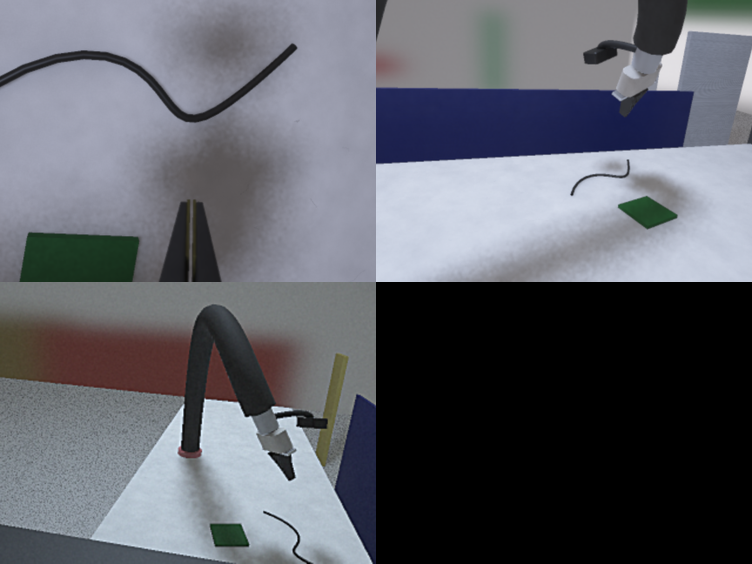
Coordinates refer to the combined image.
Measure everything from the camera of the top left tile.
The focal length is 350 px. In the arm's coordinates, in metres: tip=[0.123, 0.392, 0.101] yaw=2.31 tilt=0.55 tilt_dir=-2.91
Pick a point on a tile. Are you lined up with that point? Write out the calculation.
Tile: at (77, 270)
Spot straight below the gripper: (131, 130)
Gap right in the picture ≈ -0.039 m
Gap up in the picture ≈ -0.101 m
Picture right, in the arm's axes = (cos(yaw), sin(yaw)) = (cos(2.31), sin(2.31)) = (-0.674, 0.739)
Picture up, in the arm's axes = (-sin(yaw), cos(yaw)) = (-0.739, -0.674)
Move = gap right × picture right + gap up × picture up = -0.039 × (-0.674, 0.739) + (-0.101) × (-0.739, -0.674) = (0.101, 0.039) m
New position = tip + move = (0.123, 0.392) + (0.101, 0.039) = (0.224, 0.431) m
Distance to move = √(0.101² + 0.039²) = 0.108 m
Lined up (within 0.02 m)? 0.108 ≥ 0.02, so no
